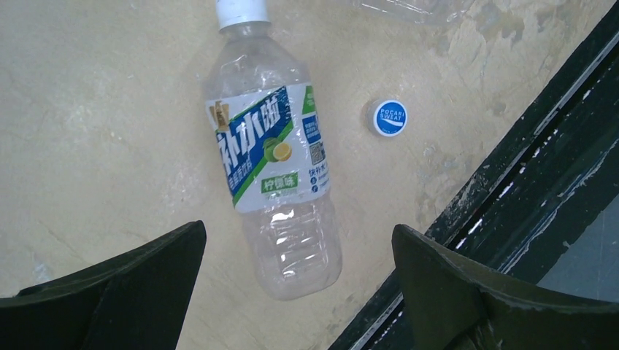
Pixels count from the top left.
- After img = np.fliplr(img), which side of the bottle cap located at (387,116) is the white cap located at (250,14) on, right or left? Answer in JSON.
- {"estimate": "right"}
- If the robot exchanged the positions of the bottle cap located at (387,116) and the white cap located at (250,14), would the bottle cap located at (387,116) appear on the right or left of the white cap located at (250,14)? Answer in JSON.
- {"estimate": "left"}
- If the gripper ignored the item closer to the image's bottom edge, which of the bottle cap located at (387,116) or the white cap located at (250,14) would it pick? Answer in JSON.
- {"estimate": "the white cap"}
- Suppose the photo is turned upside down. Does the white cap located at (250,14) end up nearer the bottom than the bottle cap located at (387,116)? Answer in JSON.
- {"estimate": "yes"}
